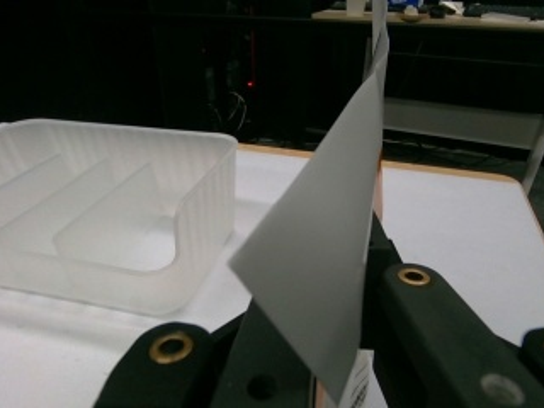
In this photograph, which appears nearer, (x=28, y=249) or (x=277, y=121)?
(x=28, y=249)

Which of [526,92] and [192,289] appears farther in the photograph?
[526,92]

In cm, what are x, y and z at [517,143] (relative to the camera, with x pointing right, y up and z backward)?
(103.3, 25.4, -147.3)

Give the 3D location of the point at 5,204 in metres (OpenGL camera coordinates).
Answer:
(-0.229, -0.001, -0.335)

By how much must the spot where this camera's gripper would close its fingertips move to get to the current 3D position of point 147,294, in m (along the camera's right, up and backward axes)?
(-0.103, -0.057, -0.151)

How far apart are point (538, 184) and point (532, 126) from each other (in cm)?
40.3

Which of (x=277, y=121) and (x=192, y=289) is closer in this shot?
(x=192, y=289)

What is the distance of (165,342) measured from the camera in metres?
0.063

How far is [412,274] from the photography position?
2.88 inches

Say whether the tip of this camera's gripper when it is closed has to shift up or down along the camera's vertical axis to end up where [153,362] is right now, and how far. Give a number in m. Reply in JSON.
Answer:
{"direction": "down", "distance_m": 0.018}

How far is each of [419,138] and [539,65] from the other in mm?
700

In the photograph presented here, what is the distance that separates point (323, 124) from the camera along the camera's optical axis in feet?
7.057

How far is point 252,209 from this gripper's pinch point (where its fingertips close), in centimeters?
29.0

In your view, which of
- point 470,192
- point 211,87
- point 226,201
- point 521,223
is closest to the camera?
point 226,201

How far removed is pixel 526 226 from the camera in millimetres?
355

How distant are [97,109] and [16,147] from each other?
1294 mm

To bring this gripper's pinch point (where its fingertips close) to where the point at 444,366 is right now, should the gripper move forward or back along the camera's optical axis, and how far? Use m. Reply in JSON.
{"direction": "back", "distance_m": 0.062}

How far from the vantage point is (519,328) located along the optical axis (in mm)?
257

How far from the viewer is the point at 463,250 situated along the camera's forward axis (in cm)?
33.1

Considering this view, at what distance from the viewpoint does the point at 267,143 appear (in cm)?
214.4

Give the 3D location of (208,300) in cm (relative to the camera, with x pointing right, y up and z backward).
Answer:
(-4.9, -7.6, -29.5)

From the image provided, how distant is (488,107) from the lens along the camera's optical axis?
4.890 feet

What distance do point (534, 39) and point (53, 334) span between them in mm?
1145

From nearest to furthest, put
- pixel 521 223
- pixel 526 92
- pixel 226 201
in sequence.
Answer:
pixel 226 201 → pixel 521 223 → pixel 526 92

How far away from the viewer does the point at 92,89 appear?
1.498 m

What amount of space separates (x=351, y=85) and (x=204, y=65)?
2.514ft

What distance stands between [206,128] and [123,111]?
1.218 ft
